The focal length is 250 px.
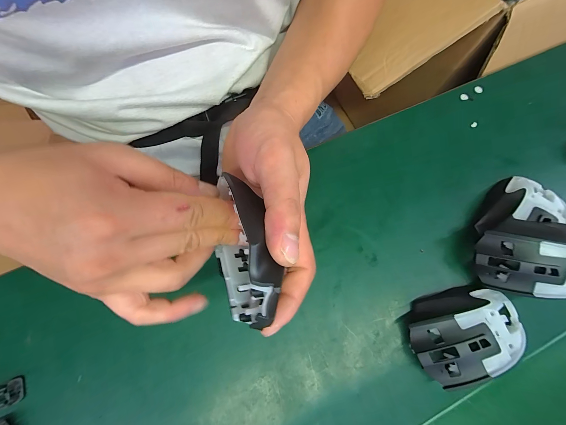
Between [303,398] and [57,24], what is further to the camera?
[303,398]

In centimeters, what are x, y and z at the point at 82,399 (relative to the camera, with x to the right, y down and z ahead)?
(-18.3, 17.0, 22.4)

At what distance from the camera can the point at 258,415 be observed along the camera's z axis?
222 millimetres

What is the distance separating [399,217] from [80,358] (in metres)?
0.360

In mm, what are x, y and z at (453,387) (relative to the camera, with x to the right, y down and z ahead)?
(149, 152, 214)

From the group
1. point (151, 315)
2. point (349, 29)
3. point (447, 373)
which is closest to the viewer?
point (151, 315)

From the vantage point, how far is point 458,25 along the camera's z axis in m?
0.305

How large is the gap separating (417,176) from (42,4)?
370 mm

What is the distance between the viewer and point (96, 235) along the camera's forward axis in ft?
0.415

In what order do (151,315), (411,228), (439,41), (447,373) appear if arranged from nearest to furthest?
(151,315), (447,373), (411,228), (439,41)

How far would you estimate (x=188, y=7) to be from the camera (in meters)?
0.208

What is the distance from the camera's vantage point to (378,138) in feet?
1.050

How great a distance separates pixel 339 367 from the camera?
23.4 centimetres

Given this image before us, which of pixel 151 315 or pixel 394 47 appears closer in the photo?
pixel 151 315

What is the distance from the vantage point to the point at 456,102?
33.8 centimetres

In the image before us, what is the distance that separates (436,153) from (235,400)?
0.355 metres

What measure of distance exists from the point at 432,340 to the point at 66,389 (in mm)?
339

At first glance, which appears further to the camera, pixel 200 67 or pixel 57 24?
pixel 200 67

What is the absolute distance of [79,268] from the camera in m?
0.132

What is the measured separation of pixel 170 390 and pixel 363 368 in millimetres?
182

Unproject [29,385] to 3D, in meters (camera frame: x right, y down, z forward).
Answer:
(-0.233, 0.158, 0.225)

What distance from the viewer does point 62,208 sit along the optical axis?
126 millimetres

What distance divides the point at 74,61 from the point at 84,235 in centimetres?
15.9
